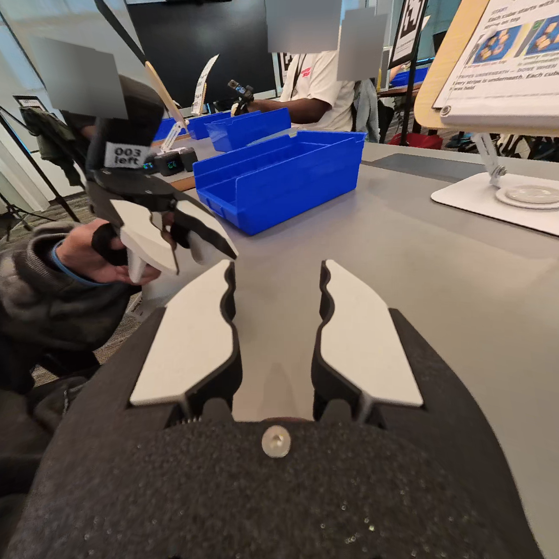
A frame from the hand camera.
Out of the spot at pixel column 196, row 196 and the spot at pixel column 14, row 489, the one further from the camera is the spot at pixel column 196, row 196.
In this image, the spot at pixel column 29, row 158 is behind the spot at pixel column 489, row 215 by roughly 105.1cm.
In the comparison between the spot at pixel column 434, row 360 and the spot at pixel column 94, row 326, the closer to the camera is the spot at pixel column 434, row 360.
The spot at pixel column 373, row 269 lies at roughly 29.5cm from the camera.
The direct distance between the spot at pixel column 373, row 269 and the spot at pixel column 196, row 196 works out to 54.2cm.
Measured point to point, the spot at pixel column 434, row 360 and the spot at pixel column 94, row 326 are 38.5cm apart.
